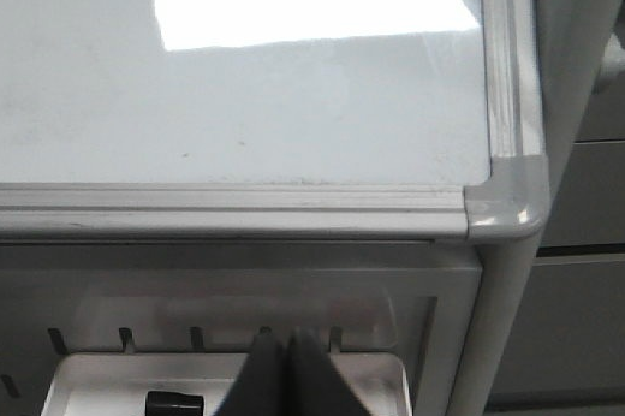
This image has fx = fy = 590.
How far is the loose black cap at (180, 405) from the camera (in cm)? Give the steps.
True size ≈ 3.2 cm
Opposite edges: (146, 405), (203, 405)
Size in the image = 203 − 146 = 57 px
Depth = focal length × true size / size in the image = 590 × 3.2 / 57 = 33.1 cm
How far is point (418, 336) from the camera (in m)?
0.326
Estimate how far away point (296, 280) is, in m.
0.287
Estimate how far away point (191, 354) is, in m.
0.352
